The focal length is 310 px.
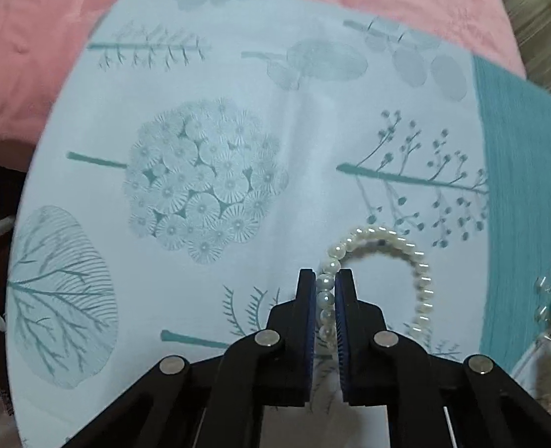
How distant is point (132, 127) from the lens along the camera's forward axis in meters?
0.16

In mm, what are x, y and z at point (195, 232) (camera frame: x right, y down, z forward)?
(-40, 5, 149)

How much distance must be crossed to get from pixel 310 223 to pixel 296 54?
0.11m

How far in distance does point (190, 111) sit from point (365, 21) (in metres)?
0.15

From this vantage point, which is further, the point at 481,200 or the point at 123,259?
the point at 481,200

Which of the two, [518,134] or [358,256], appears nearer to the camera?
[358,256]

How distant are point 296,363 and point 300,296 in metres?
0.03

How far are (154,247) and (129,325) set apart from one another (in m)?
0.04

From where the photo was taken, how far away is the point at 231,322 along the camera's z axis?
0.468ft

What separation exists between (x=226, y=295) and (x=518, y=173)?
0.22m

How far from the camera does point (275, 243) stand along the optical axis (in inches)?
5.97

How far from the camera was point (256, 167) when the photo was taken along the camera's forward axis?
15.8 cm

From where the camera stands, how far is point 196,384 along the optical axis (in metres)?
0.07

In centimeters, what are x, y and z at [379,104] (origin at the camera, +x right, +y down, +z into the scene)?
(6.3, -7.4, 17.2)

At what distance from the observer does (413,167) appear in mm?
166

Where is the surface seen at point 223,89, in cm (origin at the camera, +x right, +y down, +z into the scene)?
(-3.2, -7.7, 16.5)

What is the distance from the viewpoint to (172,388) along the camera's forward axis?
0.06 m

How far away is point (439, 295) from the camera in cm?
15.3

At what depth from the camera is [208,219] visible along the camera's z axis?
15.1cm

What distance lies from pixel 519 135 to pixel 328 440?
26.0cm
